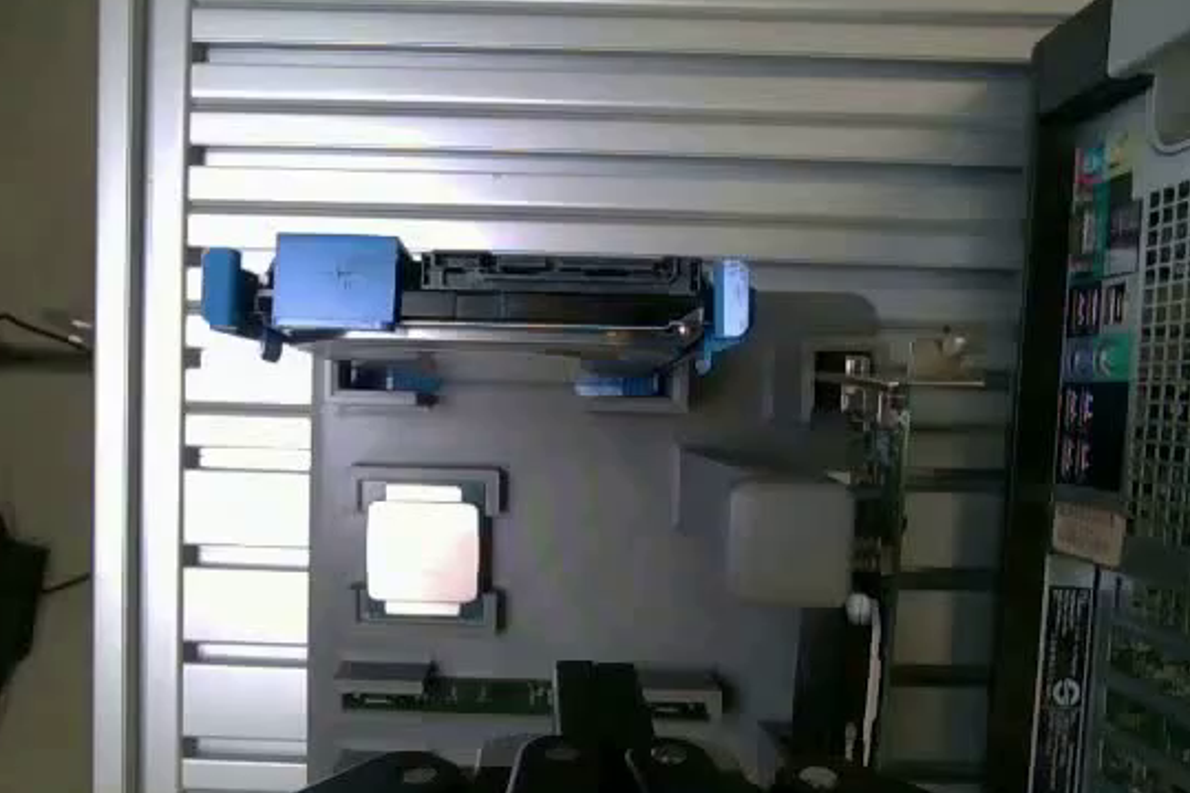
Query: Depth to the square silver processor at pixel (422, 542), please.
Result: The camera is 32.5 cm from the square silver processor at pixel (422, 542).
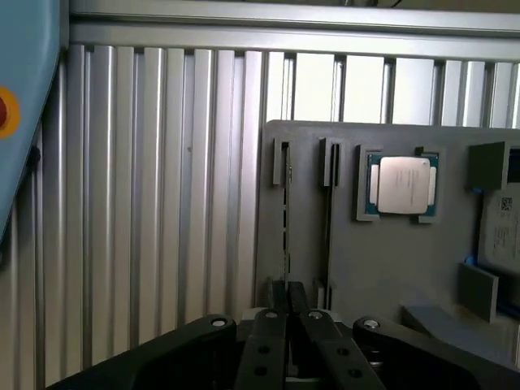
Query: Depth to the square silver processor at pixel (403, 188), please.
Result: The camera is 23.6 cm from the square silver processor at pixel (403, 188).
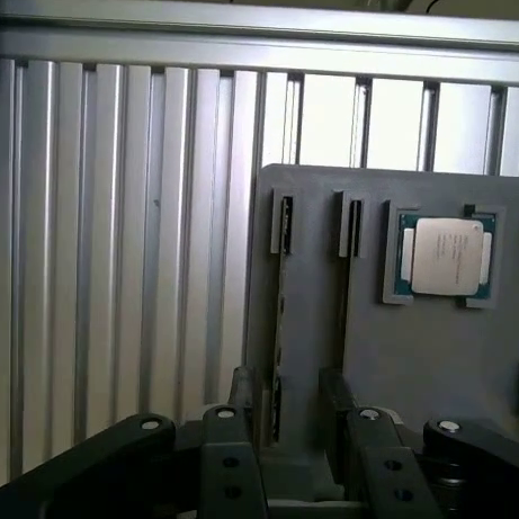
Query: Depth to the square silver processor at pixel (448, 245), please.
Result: The camera is 24.1 cm from the square silver processor at pixel (448, 245).
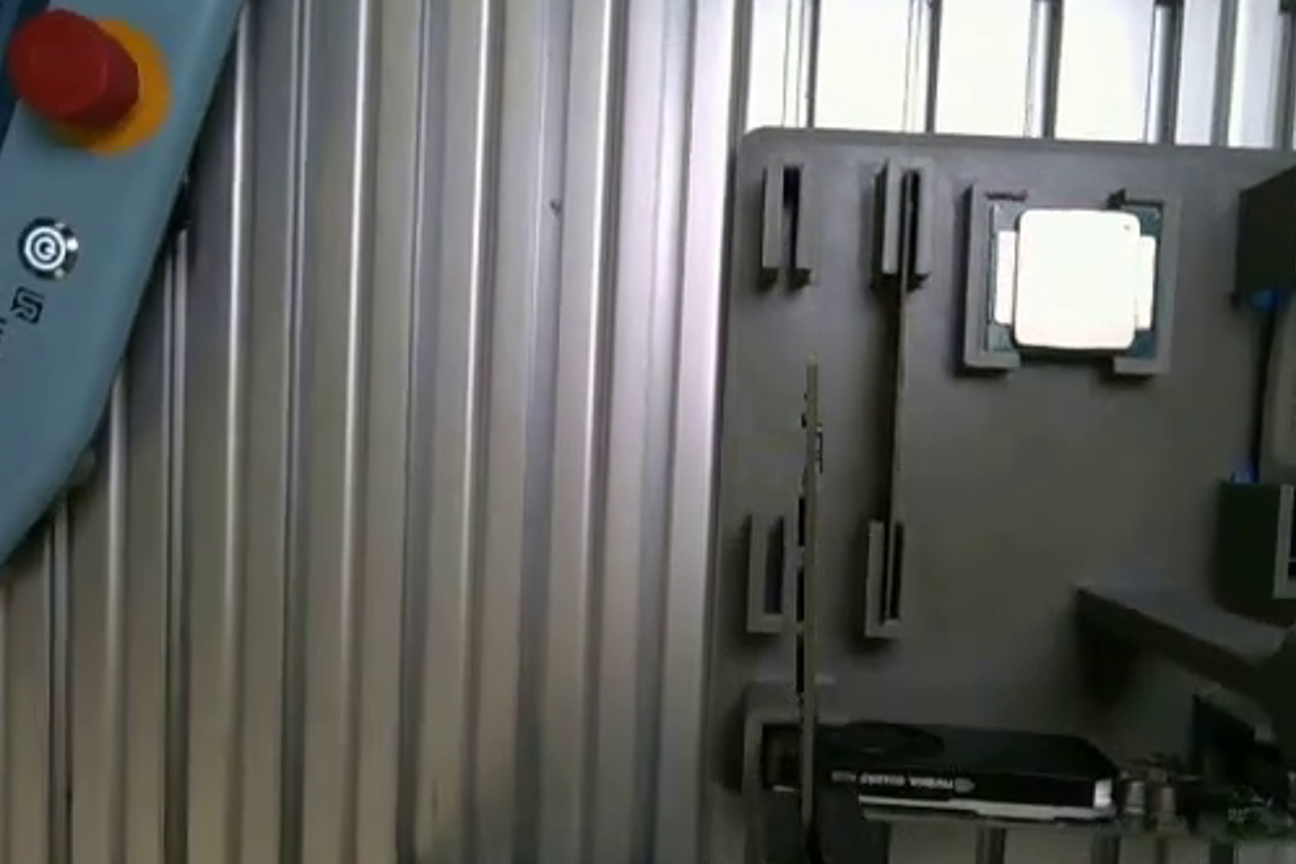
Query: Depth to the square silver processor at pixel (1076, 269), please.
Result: The camera is 31.4 cm from the square silver processor at pixel (1076, 269).
